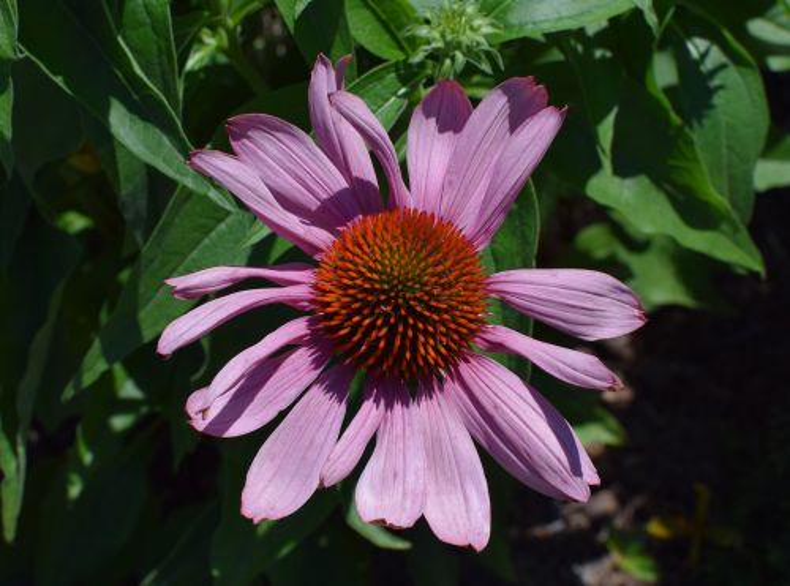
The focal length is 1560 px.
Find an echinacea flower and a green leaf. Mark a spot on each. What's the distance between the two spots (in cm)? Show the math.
Echinacea flower: pixel (395, 311), depth: about 29.8 cm
Green leaf: pixel (721, 106), depth: about 34.7 cm
Gap across the image: about 8.6 cm
Depth gap = 34.7 - 29.8 = 4.9 cm
Distance = sqrt(gap across the image^2 + depth gap^2) = sqrt(8.6^2 + 4.9^2) = 9.9 cm
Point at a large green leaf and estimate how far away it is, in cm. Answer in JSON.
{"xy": [643, 163], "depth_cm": 34.2}
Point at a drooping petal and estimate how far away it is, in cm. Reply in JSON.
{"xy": [452, 474], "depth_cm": 28.9}
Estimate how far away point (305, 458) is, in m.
0.287
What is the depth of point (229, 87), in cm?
35.8
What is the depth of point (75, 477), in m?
0.410
